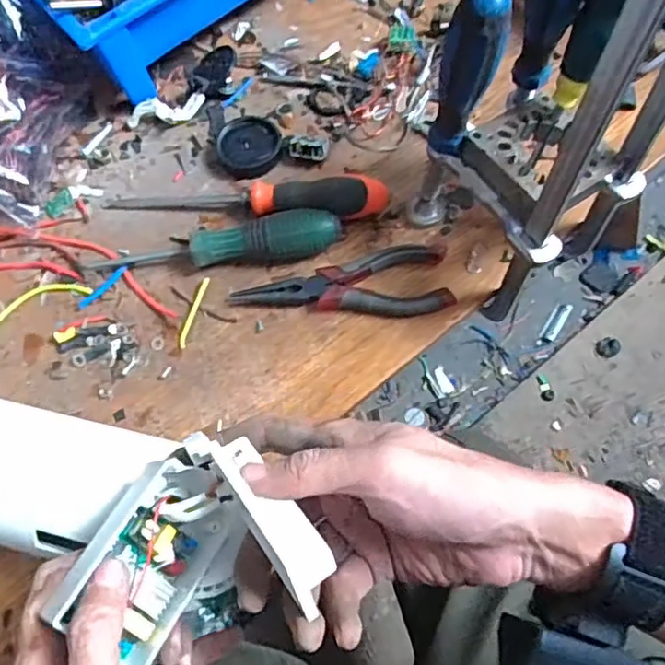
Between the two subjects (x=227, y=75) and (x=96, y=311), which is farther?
(x=227, y=75)

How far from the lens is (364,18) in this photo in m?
0.567

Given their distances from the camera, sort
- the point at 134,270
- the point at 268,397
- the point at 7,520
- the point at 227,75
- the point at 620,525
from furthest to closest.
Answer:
the point at 227,75 → the point at 134,270 → the point at 268,397 → the point at 7,520 → the point at 620,525

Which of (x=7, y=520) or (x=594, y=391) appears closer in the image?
(x=7, y=520)

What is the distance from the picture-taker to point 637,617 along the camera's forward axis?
0.274 meters

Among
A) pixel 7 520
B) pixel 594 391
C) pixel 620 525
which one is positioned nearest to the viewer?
pixel 620 525

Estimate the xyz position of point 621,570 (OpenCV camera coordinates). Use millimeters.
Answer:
(126, 104, 271)

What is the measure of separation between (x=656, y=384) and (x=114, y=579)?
1.103 metres

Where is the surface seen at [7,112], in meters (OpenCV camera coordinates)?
(-0.248, -0.168, 0.475)

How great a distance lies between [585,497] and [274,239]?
27.2 centimetres

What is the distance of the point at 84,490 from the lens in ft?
1.147

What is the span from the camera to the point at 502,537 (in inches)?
10.58

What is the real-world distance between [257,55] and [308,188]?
0.572 feet

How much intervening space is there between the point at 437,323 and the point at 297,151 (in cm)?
18.4

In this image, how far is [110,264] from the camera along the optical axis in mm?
476

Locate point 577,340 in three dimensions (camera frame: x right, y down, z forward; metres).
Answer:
(0.470, 0.015, 1.188)

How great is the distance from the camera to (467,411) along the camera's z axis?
115.2 cm

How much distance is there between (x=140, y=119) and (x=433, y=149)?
0.874ft

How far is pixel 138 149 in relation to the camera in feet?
1.722

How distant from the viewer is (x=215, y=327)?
452mm

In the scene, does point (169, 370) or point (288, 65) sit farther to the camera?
point (288, 65)

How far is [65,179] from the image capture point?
51.1 cm

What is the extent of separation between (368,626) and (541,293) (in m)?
0.702
